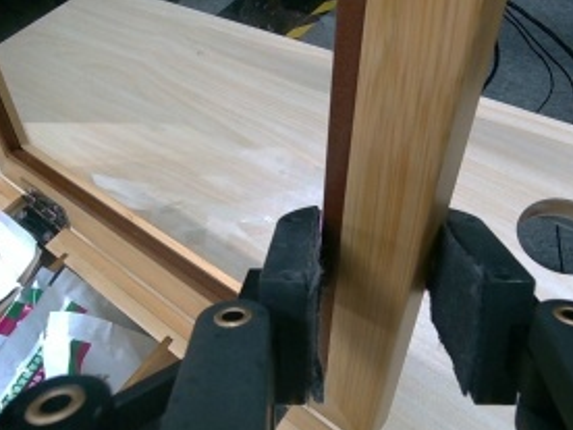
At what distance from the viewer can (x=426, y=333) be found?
0.735 feet

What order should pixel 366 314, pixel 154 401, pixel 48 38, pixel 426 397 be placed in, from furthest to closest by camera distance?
pixel 48 38, pixel 426 397, pixel 366 314, pixel 154 401

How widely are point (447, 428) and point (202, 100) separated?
0.961 feet

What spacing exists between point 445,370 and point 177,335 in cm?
12.7

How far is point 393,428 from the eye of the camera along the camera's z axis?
20.3 cm

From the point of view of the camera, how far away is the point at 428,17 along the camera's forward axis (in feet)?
0.194

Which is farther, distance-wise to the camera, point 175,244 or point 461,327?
point 175,244

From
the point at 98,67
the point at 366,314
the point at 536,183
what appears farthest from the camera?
the point at 98,67

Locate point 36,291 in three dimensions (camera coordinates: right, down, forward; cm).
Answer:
(-10.2, 3.2, 19.7)

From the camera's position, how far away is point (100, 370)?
17.9 cm

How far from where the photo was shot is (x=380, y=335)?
0.093 metres

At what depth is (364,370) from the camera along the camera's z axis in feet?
0.334

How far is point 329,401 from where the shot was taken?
0.130 m

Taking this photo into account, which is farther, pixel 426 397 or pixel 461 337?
pixel 426 397

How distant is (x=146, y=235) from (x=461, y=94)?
0.145 metres

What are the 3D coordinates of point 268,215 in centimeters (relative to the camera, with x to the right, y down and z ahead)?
(-1.0, 0.0, 29.0)

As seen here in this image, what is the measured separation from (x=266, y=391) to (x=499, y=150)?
0.891ft

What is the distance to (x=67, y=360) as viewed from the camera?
0.557ft

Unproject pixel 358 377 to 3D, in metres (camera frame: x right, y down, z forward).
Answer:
(0.017, 0.038, 0.105)

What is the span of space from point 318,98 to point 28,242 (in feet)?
0.705

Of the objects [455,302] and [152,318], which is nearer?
[455,302]

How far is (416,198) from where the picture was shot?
0.245 feet

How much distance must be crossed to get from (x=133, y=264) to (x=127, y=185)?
0.522 ft
